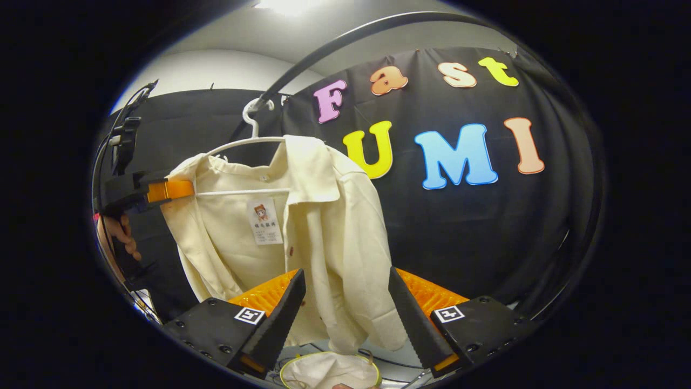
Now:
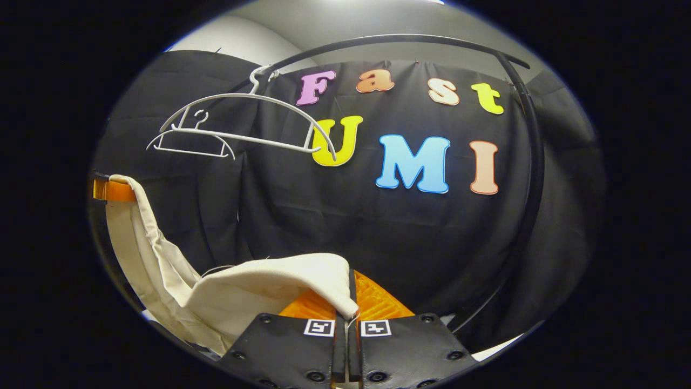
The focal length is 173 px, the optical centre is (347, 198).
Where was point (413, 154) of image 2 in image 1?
[453, 148]
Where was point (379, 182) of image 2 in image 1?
[426, 185]
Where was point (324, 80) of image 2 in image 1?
[336, 91]
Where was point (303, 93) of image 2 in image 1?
[321, 109]
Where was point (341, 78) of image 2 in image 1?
[353, 85]
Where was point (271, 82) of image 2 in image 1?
[285, 105]
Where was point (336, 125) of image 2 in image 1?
[366, 135]
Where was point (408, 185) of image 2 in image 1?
[456, 181]
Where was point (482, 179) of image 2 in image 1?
[527, 157]
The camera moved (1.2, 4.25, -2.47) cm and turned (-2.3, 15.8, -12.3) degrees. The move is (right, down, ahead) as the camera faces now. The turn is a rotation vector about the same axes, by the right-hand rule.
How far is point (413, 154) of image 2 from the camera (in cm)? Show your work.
In image 1: (453, 148)
Lens distortion: too large to triangulate
Depth ≈ 70.9 cm
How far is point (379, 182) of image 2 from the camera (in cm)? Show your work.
In image 1: (426, 185)
Lens distortion: small
Corrected for the turn = (426, 185) rotated by (2.3, -15.8, 12.3) degrees = (376, 190)
Parallax in y = 190 - 182 = 8 px, too small to triangulate
Depth ≈ 77.0 cm
